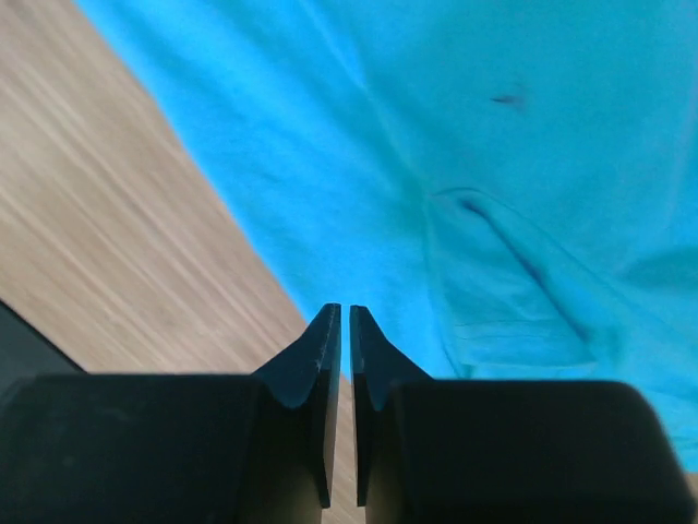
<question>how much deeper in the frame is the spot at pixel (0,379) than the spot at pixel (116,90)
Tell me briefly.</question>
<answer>By about 11 centimetres.</answer>
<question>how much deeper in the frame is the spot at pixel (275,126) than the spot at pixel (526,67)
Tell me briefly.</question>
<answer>By about 3 centimetres.</answer>
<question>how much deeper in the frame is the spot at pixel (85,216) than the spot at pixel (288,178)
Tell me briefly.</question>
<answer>By about 3 centimetres.</answer>
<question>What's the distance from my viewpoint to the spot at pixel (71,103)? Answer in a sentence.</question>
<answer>The depth is 19 centimetres.</answer>
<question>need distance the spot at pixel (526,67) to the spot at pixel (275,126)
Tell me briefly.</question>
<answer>Around 10 centimetres.</answer>
